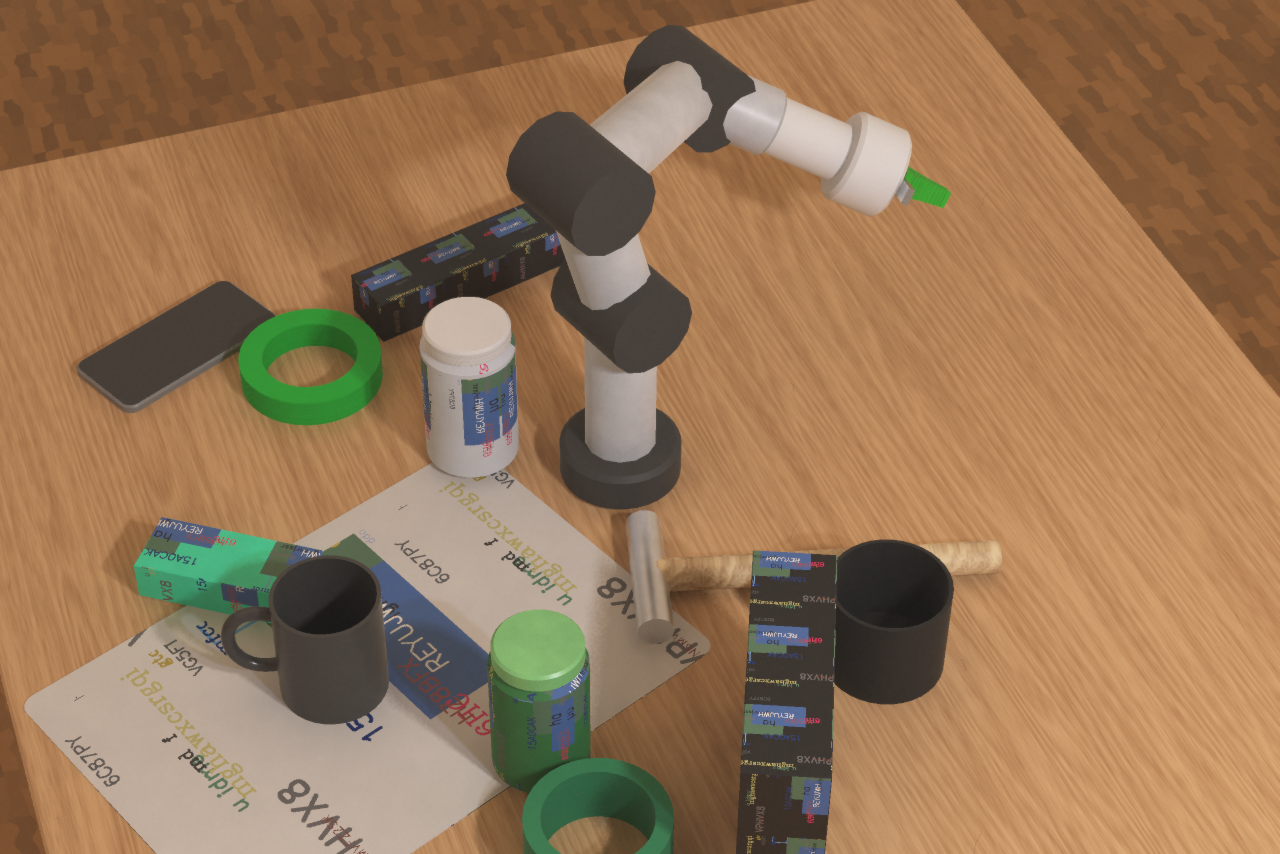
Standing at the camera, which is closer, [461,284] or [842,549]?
[842,549]

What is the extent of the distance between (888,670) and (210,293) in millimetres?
686

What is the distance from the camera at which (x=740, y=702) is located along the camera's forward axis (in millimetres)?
1815

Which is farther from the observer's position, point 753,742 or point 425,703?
point 425,703

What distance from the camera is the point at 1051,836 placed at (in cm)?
173.1

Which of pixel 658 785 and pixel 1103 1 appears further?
pixel 1103 1

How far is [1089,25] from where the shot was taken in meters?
3.89

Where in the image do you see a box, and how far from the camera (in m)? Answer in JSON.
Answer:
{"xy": [212, 566], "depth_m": 1.860}

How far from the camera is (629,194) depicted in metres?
1.74

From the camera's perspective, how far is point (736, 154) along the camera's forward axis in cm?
227.8

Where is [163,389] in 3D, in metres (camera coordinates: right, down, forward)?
(-0.380, -0.030, 2.037)

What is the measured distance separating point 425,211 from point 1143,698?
2.535 ft

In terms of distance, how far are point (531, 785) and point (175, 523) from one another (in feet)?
1.16

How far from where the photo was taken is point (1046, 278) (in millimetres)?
2157

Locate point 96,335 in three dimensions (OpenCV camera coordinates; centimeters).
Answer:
(-44.5, -7.5, 209.4)

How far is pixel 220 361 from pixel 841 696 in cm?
59.6

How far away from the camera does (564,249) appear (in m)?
1.80

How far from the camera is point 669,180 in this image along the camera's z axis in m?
2.25
